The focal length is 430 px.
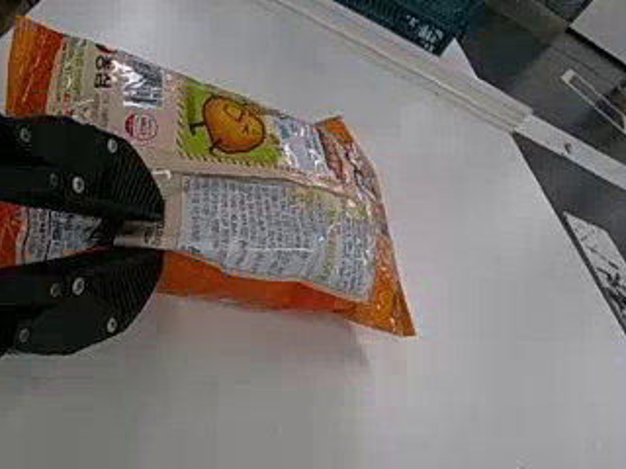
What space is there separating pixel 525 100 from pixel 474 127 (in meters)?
3.856

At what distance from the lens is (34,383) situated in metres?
0.169

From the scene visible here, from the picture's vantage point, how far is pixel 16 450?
0.154m

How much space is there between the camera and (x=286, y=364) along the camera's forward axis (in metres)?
0.233

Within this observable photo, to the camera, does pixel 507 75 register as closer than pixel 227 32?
No

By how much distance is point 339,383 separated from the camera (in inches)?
9.52

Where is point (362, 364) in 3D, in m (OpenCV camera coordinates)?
(0.030, 0.079, 0.259)

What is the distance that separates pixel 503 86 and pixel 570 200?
1.501 metres

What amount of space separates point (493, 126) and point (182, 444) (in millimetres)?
629

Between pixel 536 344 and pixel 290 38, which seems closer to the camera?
pixel 536 344

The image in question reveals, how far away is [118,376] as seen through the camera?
18.7 centimetres

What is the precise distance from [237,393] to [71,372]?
0.076 metres

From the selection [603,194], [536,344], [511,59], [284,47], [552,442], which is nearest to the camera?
[552,442]

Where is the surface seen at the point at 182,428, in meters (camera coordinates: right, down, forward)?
(-0.058, 0.087, 0.187)

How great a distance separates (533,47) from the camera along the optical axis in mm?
5845

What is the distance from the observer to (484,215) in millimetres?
457

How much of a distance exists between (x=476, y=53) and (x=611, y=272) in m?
2.585

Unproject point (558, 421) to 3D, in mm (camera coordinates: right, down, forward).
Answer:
(177, 135, 312)

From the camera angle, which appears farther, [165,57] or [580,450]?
[165,57]

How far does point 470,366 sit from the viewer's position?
0.996 ft

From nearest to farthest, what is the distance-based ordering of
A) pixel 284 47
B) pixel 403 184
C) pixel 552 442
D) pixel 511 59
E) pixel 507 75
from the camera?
1. pixel 552 442
2. pixel 403 184
3. pixel 284 47
4. pixel 507 75
5. pixel 511 59

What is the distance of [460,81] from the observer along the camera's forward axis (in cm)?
62.1

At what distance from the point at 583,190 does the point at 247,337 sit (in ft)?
11.483
